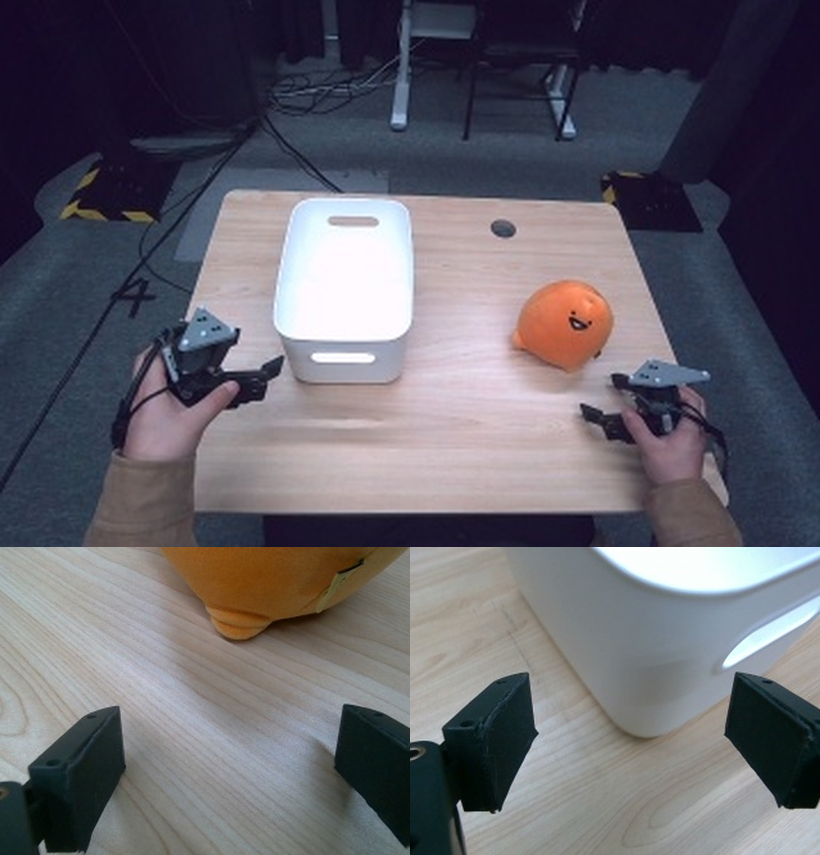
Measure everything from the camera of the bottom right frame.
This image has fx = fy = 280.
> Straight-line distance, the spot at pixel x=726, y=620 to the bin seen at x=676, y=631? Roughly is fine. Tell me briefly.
Around 22 millimetres.
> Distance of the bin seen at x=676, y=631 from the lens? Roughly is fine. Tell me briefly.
115 millimetres or so.
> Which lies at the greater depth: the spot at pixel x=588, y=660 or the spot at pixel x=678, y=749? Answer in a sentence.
The spot at pixel x=678, y=749 is the farther one.
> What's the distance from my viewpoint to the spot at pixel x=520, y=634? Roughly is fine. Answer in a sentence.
I'd estimate 279 millimetres.
